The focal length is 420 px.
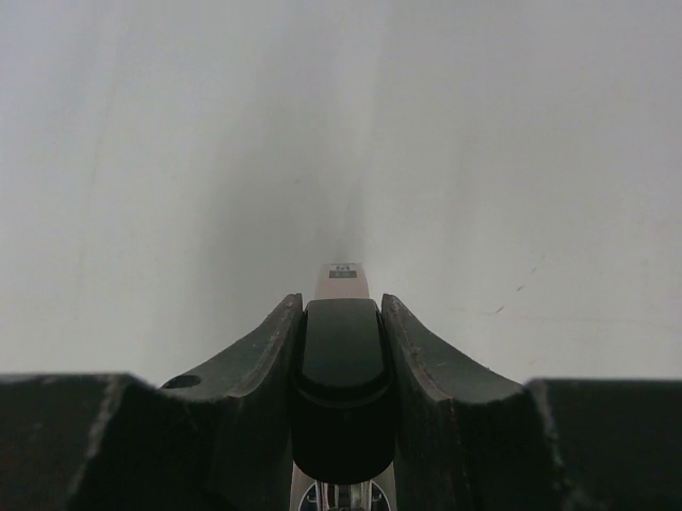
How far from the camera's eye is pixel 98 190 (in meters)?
0.303

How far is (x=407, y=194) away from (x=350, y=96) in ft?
0.283

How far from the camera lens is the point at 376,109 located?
29.9 centimetres

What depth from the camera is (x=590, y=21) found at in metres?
0.303

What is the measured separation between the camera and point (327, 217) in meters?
0.285

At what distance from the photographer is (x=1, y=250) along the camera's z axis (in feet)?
0.983

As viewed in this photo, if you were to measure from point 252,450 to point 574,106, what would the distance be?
313 mm

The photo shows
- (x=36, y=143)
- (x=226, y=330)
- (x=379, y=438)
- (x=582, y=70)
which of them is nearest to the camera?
(x=379, y=438)

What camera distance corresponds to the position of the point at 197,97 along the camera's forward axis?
31.2 cm

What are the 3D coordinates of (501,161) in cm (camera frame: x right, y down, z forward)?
(10.7, -6.7, 28.5)

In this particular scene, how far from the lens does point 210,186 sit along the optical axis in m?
0.297

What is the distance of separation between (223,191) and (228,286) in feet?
0.226

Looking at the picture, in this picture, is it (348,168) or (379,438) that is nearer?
(379,438)

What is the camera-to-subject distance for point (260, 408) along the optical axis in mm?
80

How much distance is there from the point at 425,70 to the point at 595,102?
121 mm

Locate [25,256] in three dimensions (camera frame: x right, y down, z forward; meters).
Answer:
(-0.231, -0.002, 0.297)

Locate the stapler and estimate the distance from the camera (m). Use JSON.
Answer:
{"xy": [341, 362], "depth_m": 0.117}

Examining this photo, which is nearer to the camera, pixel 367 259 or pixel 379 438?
pixel 379 438
